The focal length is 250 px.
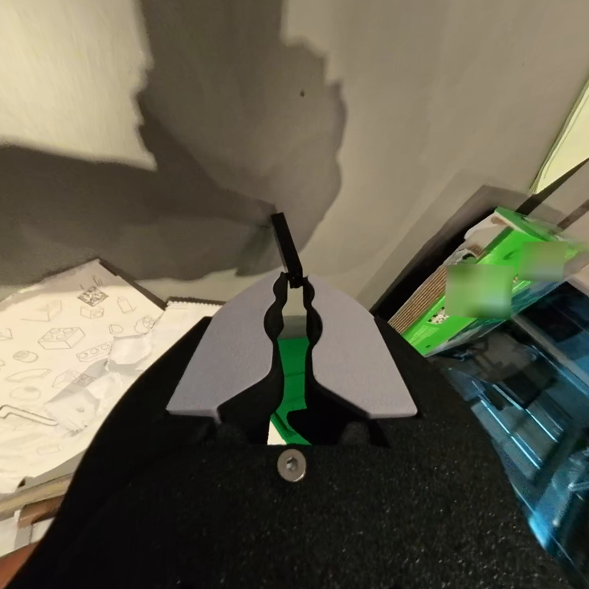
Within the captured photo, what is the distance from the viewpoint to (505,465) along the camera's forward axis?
4327mm

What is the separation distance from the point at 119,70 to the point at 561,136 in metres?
0.34

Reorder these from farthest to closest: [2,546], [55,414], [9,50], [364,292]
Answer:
[2,546] → [364,292] → [55,414] → [9,50]

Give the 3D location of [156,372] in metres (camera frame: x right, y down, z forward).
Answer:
(-0.041, 0.023, 0.073)

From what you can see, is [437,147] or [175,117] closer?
[175,117]

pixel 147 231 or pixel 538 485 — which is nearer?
pixel 147 231

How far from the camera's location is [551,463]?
4083 millimetres

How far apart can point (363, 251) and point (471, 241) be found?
101mm

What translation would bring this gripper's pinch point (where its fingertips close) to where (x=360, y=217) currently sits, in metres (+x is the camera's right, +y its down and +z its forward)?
(0.053, -0.052, 0.056)

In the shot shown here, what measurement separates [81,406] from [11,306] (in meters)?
0.08

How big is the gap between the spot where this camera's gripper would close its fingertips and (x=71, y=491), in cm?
11.5

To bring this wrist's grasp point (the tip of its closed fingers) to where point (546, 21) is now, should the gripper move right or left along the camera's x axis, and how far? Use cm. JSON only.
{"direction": "right", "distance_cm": 14.3}

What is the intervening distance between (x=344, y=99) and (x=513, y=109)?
0.15m

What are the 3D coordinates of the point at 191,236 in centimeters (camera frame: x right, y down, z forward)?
(-6.2, -3.5, 15.0)

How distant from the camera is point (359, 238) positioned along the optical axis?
0.22 m

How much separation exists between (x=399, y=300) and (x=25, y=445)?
1.380ft

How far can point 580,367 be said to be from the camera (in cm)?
264.5

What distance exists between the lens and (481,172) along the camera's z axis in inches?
8.68

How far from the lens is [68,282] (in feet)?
0.44

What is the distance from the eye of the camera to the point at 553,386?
12.535 ft

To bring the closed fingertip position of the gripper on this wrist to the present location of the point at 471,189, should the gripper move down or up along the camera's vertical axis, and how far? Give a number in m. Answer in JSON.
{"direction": "up", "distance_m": 0.090}

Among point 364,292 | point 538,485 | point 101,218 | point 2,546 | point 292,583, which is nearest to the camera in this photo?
point 292,583

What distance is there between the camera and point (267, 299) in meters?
0.10

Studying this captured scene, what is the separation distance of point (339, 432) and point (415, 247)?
0.828 feet

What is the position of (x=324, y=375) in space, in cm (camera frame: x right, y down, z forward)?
(0.9, 2.4, 7.3)

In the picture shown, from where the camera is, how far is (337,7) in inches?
3.94
